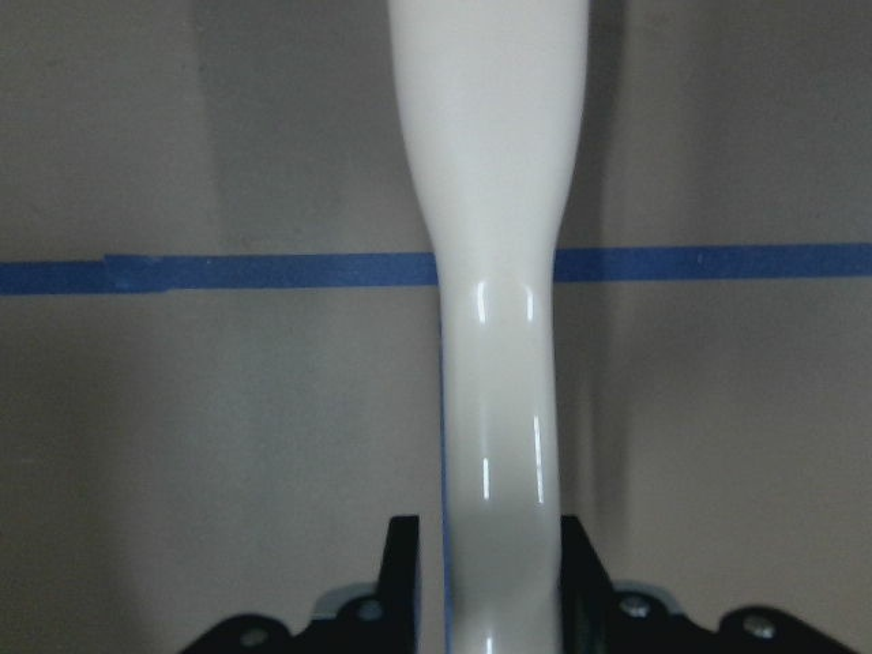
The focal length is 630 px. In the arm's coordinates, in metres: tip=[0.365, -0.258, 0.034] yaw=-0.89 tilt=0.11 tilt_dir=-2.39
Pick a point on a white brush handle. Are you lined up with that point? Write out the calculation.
White brush handle: at (488, 71)
Where the gripper would land: (485, 556)
Offset right in the image ≈ 0.000 m
Offset up in the image ≈ 0.112 m
Image right, in the arm's axes = (cos(yaw), sin(yaw)) = (cos(-0.89), sin(-0.89)) = (0.629, -0.777)
Image up, in the arm's axes = (-sin(yaw), cos(yaw)) = (0.777, 0.629)
Move = offset right × image right + offset up × image up = 0.000 × (0.629, -0.777) + 0.112 × (0.777, 0.629) = (0.087, 0.070) m
Goal = tip + move = (0.365, -0.258) + (0.087, 0.070) = (0.452, -0.188) m
Length of the move = √(0.087² + 0.070²) = 0.112 m
Lined up (within 0.02 m)? 0.112 ≥ 0.02, so no
